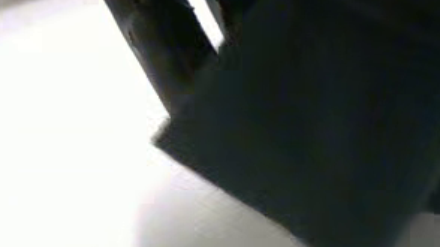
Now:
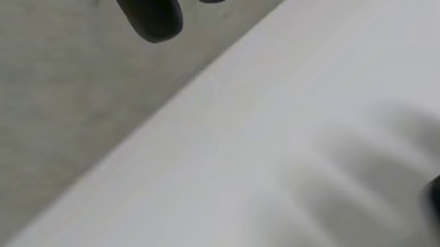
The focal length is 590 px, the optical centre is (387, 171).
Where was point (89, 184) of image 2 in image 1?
[26, 9]
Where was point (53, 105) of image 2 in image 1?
out of view
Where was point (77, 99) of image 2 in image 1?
out of view
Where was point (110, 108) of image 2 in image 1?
out of view
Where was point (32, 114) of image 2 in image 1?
out of view
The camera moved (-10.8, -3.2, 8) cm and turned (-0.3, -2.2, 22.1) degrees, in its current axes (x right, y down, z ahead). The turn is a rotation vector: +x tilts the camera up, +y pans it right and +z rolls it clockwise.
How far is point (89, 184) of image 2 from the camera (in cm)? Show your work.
Same point in image 1: (26, 9)
Lens distortion: too large to triangulate
Depth ≈ 49.5 cm
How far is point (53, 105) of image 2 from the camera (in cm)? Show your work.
Same point in image 1: out of view, so can't triangulate
Depth ≈ 49.2 cm
